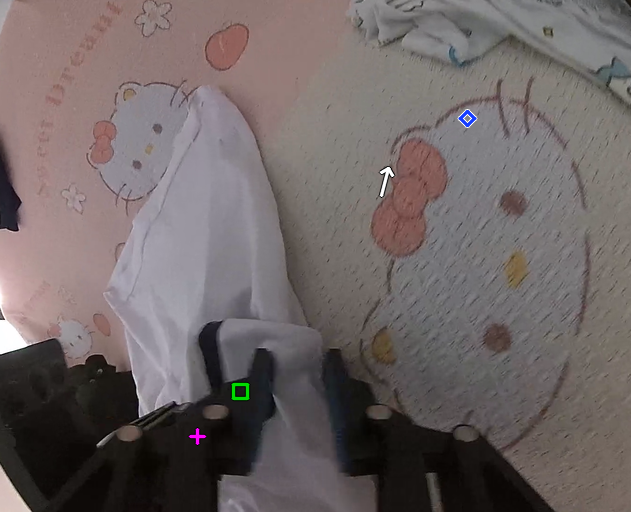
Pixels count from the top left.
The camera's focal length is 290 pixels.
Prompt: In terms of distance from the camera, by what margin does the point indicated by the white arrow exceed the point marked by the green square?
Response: Around 47 millimeters, I think.

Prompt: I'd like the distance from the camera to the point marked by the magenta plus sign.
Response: It's about 63 millimeters away.

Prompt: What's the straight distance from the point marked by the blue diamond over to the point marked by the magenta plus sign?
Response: approx 160 millimeters

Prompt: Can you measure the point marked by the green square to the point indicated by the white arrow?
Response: Roughly 120 millimeters in a straight line.

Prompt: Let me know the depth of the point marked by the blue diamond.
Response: Looks like 107 millimeters.

